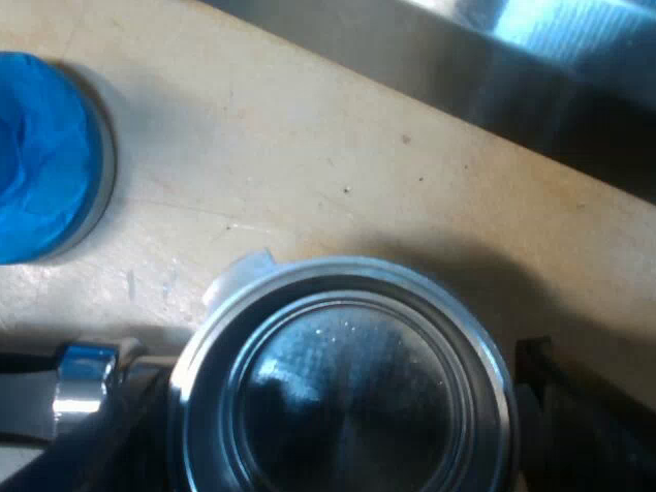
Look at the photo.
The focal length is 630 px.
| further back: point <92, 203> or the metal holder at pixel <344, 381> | point <92, 203> |
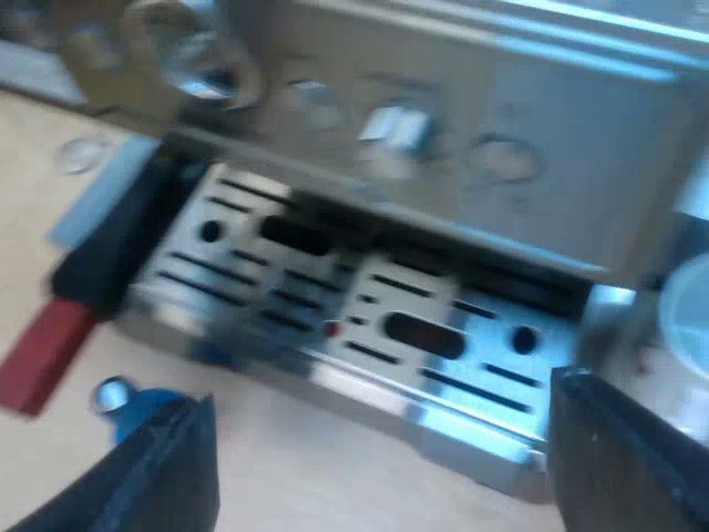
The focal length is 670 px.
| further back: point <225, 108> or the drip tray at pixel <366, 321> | the drip tray at pixel <366, 321> |
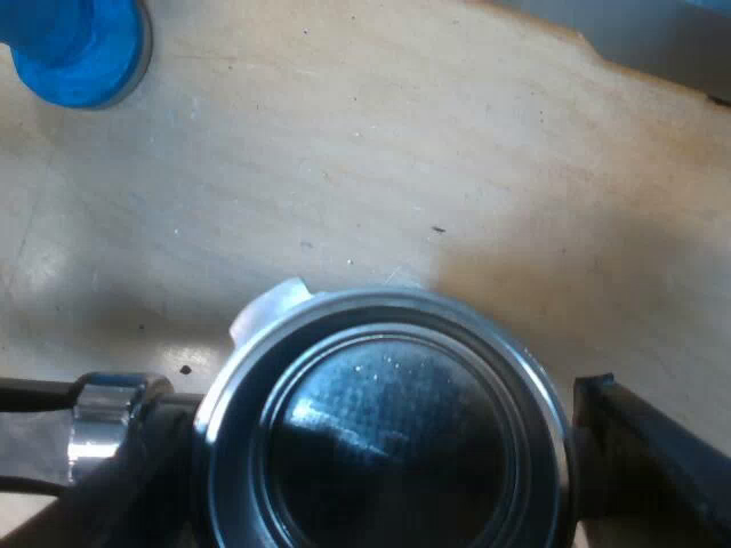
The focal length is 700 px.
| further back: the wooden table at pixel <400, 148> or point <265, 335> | the wooden table at pixel <400, 148> |
